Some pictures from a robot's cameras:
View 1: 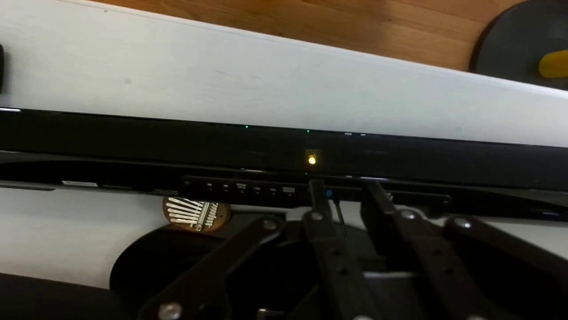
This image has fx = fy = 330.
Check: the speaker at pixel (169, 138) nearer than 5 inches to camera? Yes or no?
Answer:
No
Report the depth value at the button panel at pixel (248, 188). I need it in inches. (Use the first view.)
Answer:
The button panel at pixel (248, 188) sits 10.4 inches from the camera.
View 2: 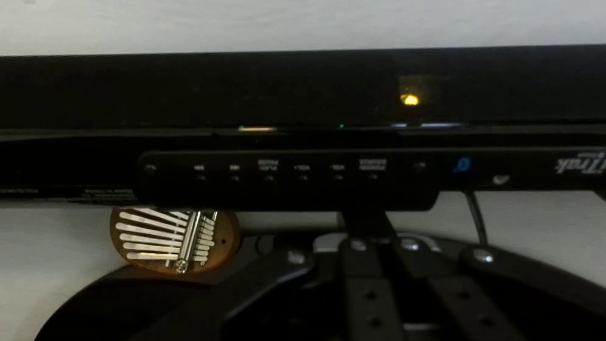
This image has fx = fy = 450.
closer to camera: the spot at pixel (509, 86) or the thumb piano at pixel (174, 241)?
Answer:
The spot at pixel (509, 86) and the thumb piano at pixel (174, 241) differ in depth, and the closer of them is the spot at pixel (509, 86).
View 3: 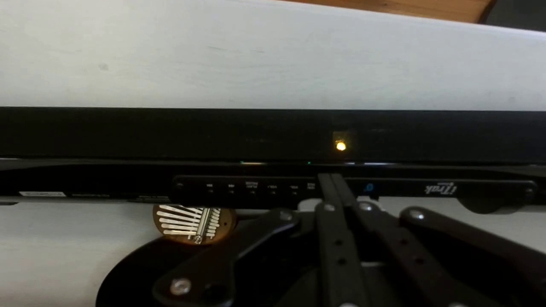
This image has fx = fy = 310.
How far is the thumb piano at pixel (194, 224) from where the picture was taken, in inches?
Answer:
Judging by eye, the thumb piano at pixel (194, 224) is 10.2 inches from the camera.
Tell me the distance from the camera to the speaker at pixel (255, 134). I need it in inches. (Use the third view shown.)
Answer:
The camera's distance to the speaker at pixel (255, 134) comes out to 8.2 inches.
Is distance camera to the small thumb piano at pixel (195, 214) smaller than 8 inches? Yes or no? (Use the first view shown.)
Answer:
No
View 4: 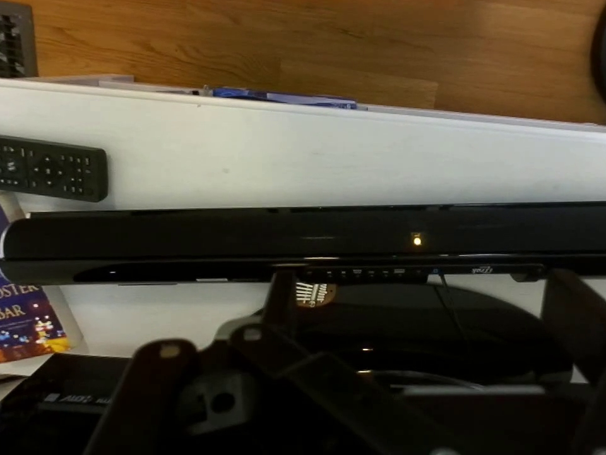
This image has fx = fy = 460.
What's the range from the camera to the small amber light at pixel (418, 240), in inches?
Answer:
Measured from the camera, the small amber light at pixel (418, 240) is 16.7 inches away.
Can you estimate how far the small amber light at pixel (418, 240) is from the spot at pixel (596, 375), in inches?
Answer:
Taking depth into account, the spot at pixel (596, 375) and the small amber light at pixel (418, 240) are 11.9 inches apart.
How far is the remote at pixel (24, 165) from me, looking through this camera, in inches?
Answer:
The distance between the lens and the remote at pixel (24, 165) is 19.6 inches.
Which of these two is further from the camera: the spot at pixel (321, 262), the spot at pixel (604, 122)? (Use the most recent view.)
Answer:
Between the spot at pixel (321, 262) and the spot at pixel (604, 122), the object deeper in the scene is the spot at pixel (604, 122).
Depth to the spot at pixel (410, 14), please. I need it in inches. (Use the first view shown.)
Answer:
The picture puts the spot at pixel (410, 14) at a depth of 35.0 inches.
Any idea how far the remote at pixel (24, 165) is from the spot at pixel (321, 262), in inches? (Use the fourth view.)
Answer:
The direct distance between the remote at pixel (24, 165) and the spot at pixel (321, 262) works out to 12.8 inches.
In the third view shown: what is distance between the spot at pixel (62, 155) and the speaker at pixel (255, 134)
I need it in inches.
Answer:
The speaker at pixel (255, 134) lies at a distance from the spot at pixel (62, 155) of about 4.9 inches.
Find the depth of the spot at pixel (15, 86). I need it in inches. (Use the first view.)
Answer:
The spot at pixel (15, 86) is at a depth of 13.6 inches.
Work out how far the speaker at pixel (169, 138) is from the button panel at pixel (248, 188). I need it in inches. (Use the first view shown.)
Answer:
As the crow flies, the speaker at pixel (169, 138) to the button panel at pixel (248, 188) is 3.4 inches.
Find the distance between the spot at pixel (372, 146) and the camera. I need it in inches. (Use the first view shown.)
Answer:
Looking through the camera, the spot at pixel (372, 146) is about 11.3 inches away.
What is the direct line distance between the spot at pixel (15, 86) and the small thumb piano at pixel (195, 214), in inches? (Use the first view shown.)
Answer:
The direct distance between the spot at pixel (15, 86) and the small thumb piano at pixel (195, 214) works out to 9.3 inches.
